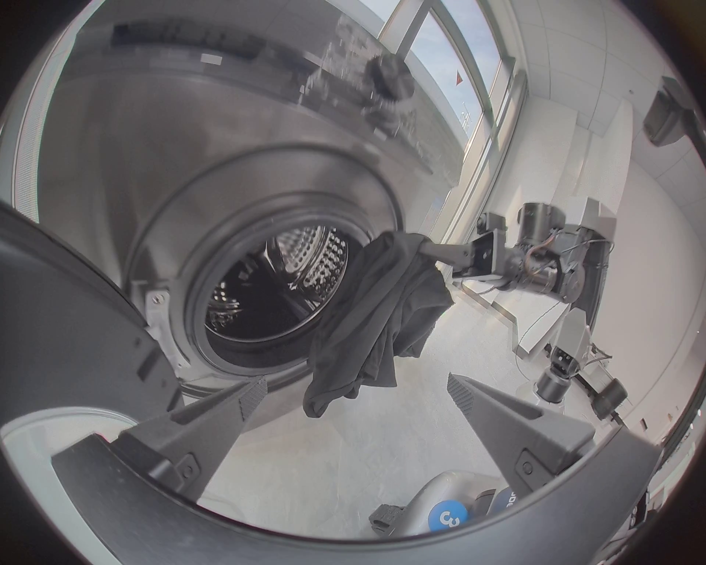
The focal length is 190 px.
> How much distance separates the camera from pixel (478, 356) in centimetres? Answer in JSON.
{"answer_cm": 119.7}
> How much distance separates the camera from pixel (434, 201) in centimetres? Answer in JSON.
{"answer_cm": 35.6}
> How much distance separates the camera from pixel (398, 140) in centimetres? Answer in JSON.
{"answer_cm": 20.0}
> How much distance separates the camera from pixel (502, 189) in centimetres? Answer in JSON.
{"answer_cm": 165.2}
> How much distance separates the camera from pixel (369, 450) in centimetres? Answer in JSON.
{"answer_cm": 50.3}
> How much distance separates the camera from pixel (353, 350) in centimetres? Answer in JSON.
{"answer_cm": 24.0}
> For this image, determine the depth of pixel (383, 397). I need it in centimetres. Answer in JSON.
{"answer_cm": 71.2}
